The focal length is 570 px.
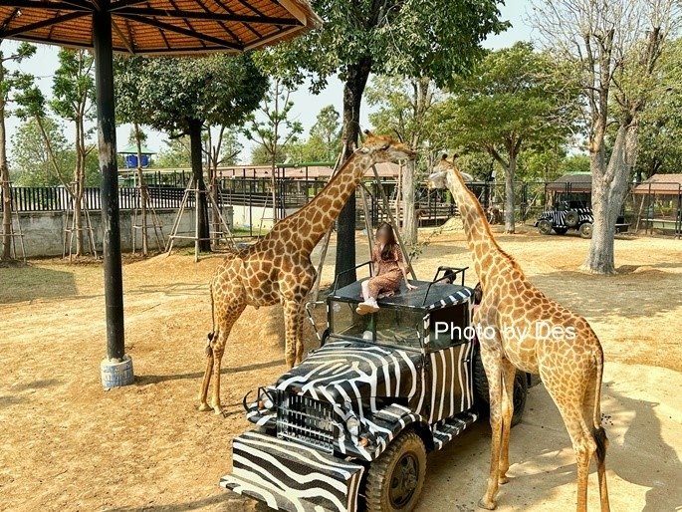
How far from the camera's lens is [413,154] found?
6996 mm

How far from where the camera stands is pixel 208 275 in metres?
15.8

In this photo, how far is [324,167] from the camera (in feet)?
113

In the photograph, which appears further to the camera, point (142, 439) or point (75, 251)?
point (75, 251)

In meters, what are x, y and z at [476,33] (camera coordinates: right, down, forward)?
(2.42, -3.98, 10.23)

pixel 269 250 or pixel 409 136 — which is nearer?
pixel 269 250

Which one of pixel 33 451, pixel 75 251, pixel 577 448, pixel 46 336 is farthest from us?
pixel 75 251

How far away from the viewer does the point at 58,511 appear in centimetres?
472

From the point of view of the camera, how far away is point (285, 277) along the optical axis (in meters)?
6.49

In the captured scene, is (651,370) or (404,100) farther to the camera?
(404,100)

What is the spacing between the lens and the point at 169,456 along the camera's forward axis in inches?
222

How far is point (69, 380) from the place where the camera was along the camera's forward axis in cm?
773

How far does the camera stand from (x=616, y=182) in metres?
16.7

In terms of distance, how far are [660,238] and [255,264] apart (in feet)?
79.8

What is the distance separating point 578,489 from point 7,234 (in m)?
17.3

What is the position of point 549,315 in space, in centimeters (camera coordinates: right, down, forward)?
(172, 49, 471)

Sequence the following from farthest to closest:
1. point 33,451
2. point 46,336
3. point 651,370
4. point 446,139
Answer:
point 446,139 → point 46,336 → point 651,370 → point 33,451

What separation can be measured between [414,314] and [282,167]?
26291 millimetres

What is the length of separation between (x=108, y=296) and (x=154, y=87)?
38.7 feet

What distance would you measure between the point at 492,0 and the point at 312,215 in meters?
5.93

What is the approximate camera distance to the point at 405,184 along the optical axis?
2322cm

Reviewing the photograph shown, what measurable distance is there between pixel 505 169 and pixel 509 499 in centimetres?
2352

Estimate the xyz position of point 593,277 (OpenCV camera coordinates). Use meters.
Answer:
(6.93, 0.59, 15.68)
